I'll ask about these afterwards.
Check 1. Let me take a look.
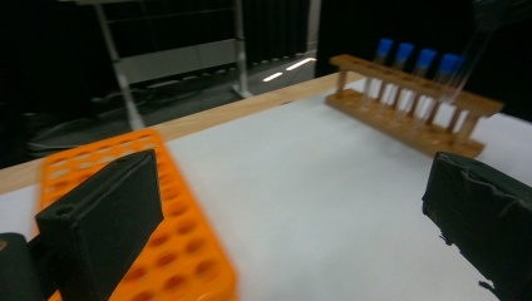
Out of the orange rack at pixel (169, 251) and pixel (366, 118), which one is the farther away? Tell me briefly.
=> Pixel (366, 118) is the more distant one.
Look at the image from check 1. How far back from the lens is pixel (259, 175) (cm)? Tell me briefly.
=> 34.7 cm.
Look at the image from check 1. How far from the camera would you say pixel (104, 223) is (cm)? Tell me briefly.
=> Roughly 6.3 cm.
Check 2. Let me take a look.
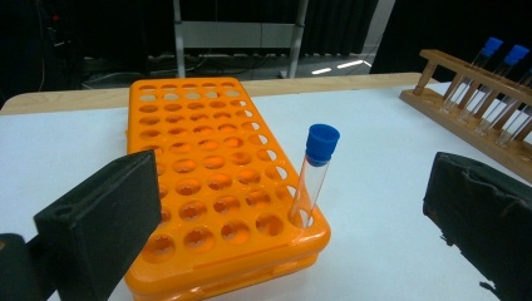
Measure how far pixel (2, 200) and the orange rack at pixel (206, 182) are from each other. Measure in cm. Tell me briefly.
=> That's roughly 17.4 cm.
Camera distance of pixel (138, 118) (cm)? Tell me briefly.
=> Approximately 25.0 cm.
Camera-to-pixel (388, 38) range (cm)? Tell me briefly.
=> That's 140.2 cm.
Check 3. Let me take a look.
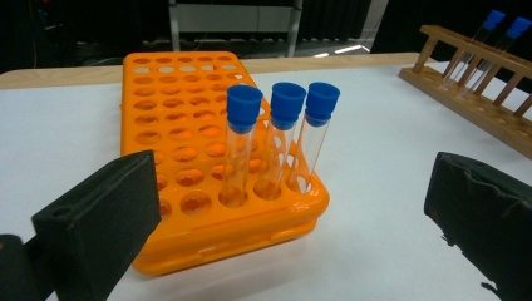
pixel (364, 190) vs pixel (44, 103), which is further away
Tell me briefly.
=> pixel (44, 103)
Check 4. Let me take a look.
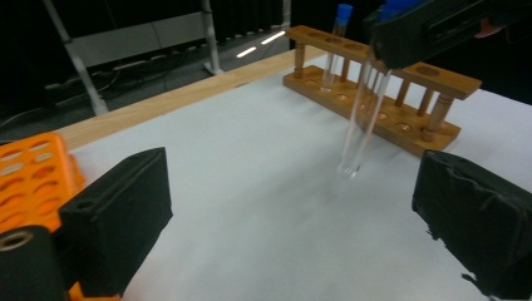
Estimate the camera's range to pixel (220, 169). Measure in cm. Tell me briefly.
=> I'd say 29.6 cm.
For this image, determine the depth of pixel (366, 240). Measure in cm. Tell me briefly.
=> I'd say 22.9 cm.
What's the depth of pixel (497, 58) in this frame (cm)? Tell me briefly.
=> Estimated at 75.5 cm.
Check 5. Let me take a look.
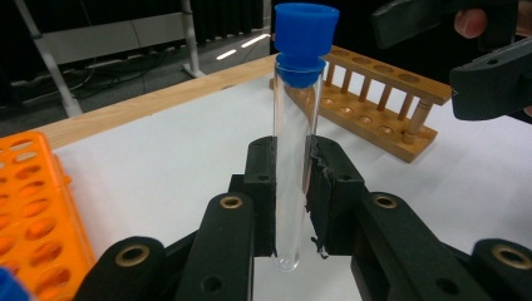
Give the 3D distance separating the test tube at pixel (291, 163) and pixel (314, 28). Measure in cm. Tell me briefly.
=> They're about 3.8 cm apart.
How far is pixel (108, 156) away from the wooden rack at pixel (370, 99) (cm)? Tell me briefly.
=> ~37.0 cm
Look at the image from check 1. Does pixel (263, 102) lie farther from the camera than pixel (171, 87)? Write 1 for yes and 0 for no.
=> 0
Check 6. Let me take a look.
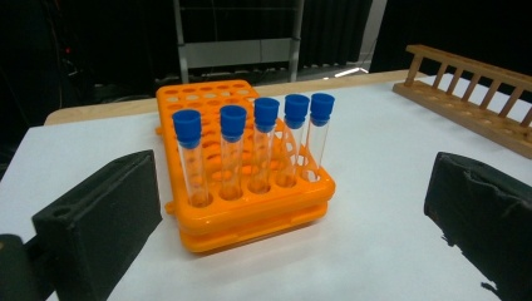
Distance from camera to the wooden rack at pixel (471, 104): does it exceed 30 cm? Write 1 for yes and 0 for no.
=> 1
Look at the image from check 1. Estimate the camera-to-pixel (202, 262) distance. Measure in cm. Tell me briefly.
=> I'd say 19.7 cm.
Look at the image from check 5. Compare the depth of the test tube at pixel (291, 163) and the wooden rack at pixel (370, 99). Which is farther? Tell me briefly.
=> It would be the wooden rack.
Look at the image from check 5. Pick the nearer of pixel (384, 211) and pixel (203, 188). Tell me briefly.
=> Pixel (384, 211) is in front.
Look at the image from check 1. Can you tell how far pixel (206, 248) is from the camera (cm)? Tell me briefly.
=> I'd estimate 20.7 cm.
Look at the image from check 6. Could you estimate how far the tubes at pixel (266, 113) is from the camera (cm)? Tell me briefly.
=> It's 17.2 cm away.
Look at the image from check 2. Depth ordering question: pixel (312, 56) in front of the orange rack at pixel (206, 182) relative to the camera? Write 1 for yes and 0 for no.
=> 0
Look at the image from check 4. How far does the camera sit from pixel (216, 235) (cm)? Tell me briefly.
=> 23.5 cm or so.
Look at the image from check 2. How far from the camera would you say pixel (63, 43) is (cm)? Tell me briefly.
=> It's roughly 141.4 cm from the lens.
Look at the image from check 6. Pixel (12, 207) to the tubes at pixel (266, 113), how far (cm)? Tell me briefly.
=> Approximately 25.2 cm.
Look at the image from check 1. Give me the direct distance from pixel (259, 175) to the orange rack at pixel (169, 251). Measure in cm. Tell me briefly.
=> Around 16.2 cm, point to point.
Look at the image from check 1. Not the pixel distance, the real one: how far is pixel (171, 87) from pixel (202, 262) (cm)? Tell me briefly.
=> 211.2 cm
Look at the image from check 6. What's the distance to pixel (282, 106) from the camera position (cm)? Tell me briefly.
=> That's 44.3 cm.
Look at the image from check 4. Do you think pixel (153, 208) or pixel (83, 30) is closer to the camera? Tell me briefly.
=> Pixel (153, 208) is in front.
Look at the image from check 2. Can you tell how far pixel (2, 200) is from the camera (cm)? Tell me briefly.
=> That's 22.2 cm.
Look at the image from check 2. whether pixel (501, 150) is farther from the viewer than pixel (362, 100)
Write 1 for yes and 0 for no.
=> 0
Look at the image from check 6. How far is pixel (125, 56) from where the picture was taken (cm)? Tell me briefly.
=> Pixel (125, 56) sits about 156.4 cm away.
